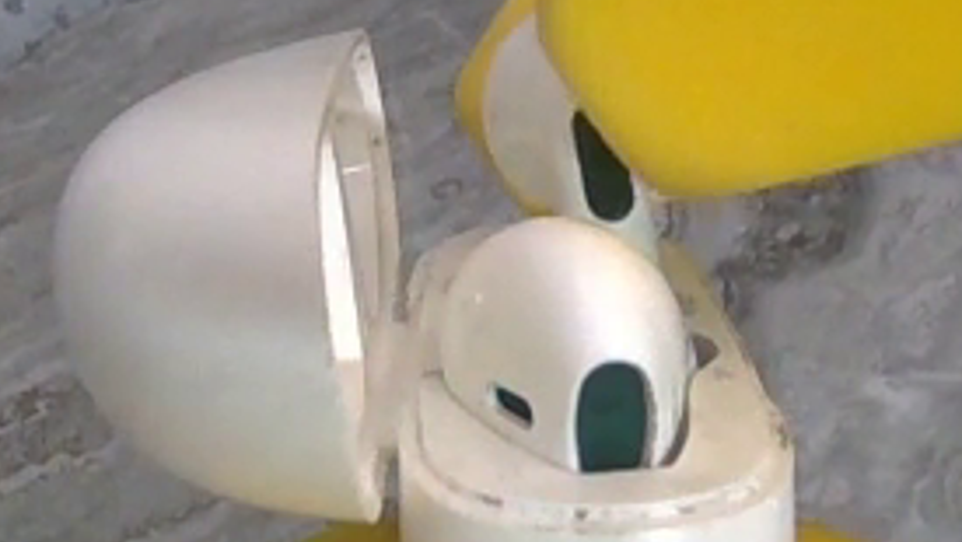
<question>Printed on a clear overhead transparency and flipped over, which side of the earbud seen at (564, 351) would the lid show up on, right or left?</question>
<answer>Right</answer>
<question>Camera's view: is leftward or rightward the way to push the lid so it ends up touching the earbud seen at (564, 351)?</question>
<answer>Rightward</answer>
